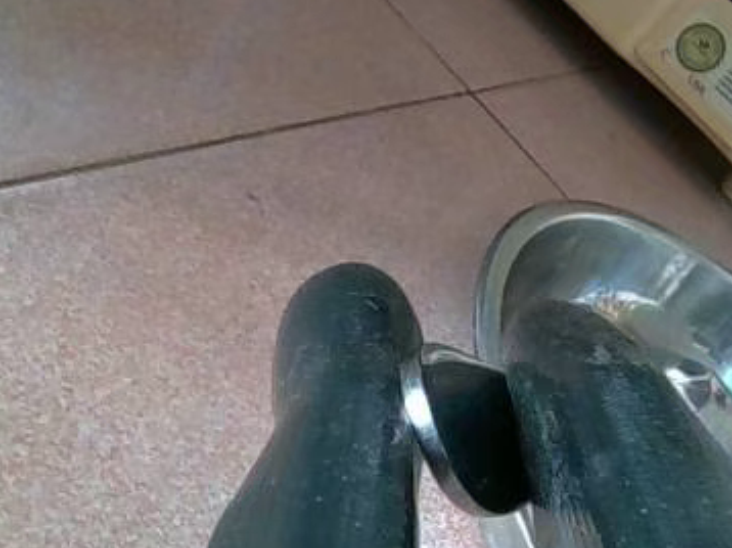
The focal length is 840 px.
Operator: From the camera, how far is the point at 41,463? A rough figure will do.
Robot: 12 centimetres
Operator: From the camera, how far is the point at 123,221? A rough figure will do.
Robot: 16 centimetres
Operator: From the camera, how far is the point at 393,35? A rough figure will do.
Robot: 28 centimetres
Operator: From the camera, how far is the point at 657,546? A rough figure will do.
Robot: 6 centimetres
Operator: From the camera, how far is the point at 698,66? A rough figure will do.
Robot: 33 centimetres
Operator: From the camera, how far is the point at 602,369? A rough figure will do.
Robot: 8 centimetres
